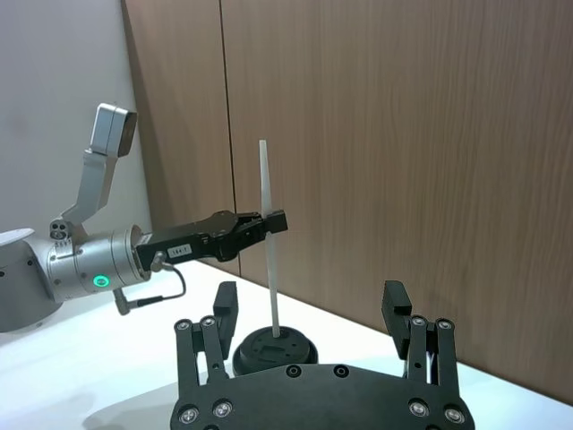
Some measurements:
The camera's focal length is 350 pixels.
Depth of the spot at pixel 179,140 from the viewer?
79.4 cm, roughly.
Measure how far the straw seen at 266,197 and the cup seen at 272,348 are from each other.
15.6 cm
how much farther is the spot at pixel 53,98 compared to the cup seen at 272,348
The spot at pixel 53,98 sits 37.6 cm further back.
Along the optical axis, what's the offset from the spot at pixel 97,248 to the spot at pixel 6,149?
I'd say 38.3 cm.
